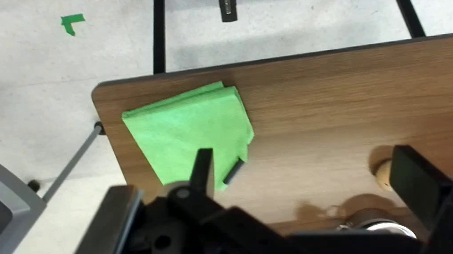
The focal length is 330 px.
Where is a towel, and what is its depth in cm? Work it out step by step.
Position in the image: (187, 136)
Endpoints: (147, 160), (252, 125)
Span in pixels = sqrt((252 - 147)^2 + (160 - 125)^2) = 111 px
Physical span: about 15.6 cm
Depth = focal length * physical span / span in pixels = 330 * 15.6 / 111 = 46.4 cm
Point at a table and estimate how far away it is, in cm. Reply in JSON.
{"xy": [319, 95], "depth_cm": 42.9}
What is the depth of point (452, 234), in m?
0.09
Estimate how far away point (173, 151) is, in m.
0.46
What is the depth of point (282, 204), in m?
0.53
